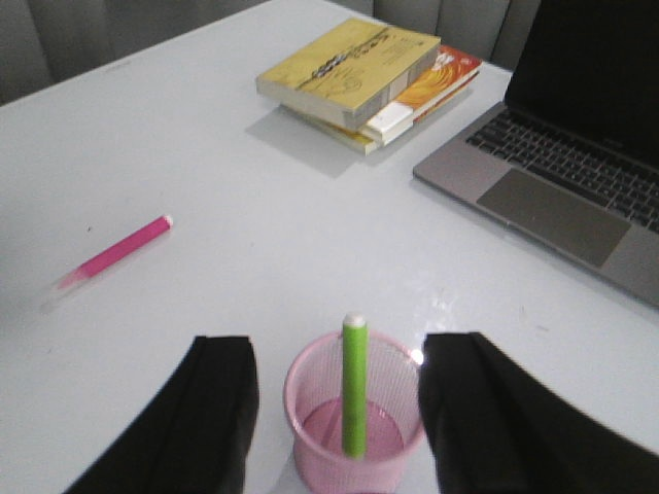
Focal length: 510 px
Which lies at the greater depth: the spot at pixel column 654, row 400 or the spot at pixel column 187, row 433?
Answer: the spot at pixel column 654, row 400
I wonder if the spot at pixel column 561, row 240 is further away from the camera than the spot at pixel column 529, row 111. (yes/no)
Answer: no
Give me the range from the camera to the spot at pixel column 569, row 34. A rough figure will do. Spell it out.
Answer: six hundred two millimetres
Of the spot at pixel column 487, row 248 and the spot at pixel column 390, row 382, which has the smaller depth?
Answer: the spot at pixel column 390, row 382
